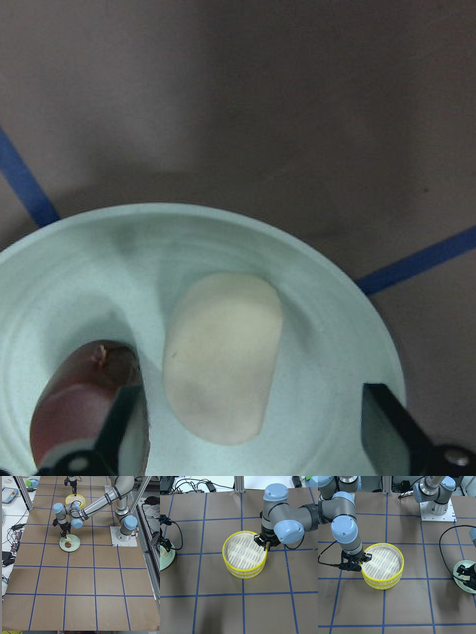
Input: Gripper needs to go left or right to reach the brown bun at (x=79, y=411)?
Output: left
Input: Is the cream bun at (x=222, y=368) inside 3 cm of the manipulator's finger tips?
Output: Yes
Input: How much further along its pointing direction must the tool tip go to reach the level of the brown bun at (x=79, y=411) in centimetres? A rough figure will do. Digits only.
Output: 1
